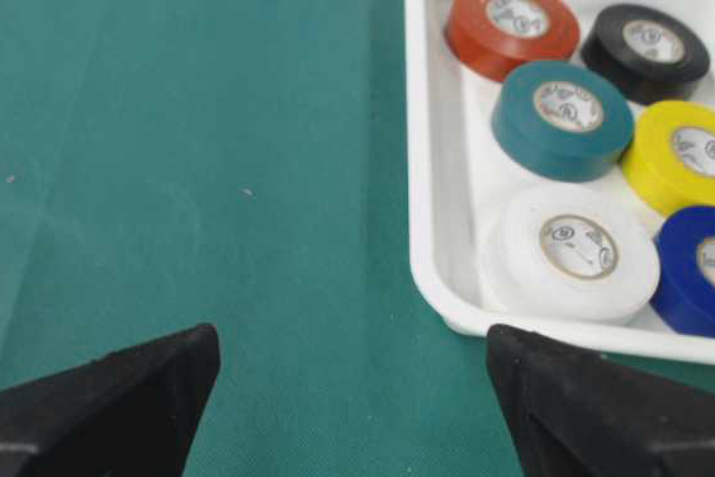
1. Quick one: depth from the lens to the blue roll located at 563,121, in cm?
43.6
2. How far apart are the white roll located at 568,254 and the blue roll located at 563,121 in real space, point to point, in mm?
105
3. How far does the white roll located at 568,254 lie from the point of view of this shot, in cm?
36.6
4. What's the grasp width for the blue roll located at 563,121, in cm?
6.7
